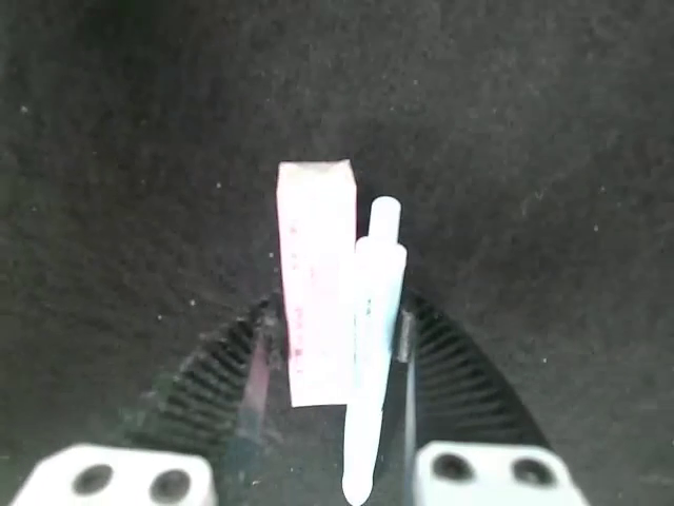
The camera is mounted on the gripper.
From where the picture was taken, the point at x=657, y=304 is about 5.6in away.
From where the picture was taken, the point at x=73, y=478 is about 2.9in away.
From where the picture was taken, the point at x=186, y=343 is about 6.2in away.
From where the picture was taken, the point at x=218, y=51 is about 4.5in away.
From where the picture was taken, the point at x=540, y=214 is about 5.2in away.
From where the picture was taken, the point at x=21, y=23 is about 4.5in away.
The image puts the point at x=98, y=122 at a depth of 4.9in.
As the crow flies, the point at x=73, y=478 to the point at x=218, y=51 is 3.7in.
